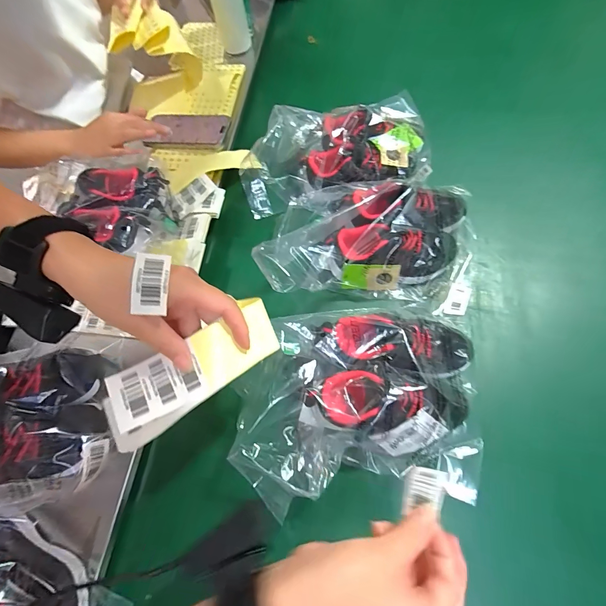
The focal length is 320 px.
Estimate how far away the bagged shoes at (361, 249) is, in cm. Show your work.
Edges: (257, 245), (465, 256)
Real size ≈ 29.4 cm
Size in the image = √((465 − 257)² + (256 − 245)²) = 208 px
Depth = focal length × real size ÷ size in the image = 320 × 29.4 ÷ 208 = 45.2 cm
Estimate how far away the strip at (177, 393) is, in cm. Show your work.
Edges: (107, 422), (271, 326)
Real size ≈ 17.4 cm
Size in the image = √((271 − 107)² + (422 − 326)²) = 190 px
Depth = focal length × real size ÷ size in the image = 320 × 17.4 ÷ 190 = 29.3 cm
